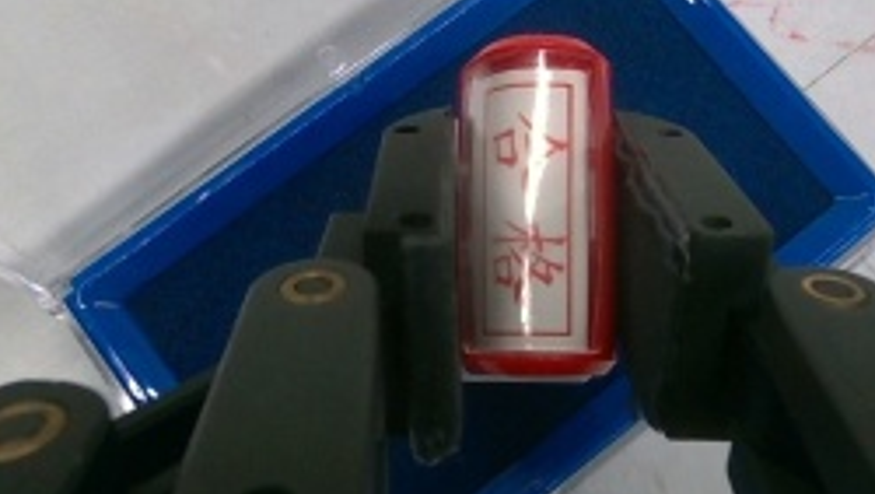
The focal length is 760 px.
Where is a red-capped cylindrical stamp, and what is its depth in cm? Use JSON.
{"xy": [533, 82], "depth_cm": 10.5}
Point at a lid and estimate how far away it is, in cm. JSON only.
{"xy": [50, 8], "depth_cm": 16.3}
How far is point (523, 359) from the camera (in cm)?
10.3
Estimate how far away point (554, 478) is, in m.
0.13
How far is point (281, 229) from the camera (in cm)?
14.2
